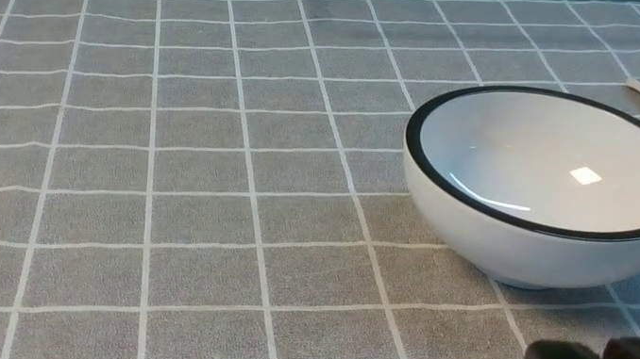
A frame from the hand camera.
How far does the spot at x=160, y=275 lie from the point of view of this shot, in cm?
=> It's about 34.2 centimeters away.
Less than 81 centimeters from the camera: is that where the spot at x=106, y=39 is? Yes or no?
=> yes
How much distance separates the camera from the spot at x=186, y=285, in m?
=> Estimated at 0.338 meters.
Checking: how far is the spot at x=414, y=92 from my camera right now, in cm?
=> Approximately 50.0 centimeters.
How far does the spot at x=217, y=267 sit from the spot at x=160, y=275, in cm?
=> Straight line: 2.4 centimeters.
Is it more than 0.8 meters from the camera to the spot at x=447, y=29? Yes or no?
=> no
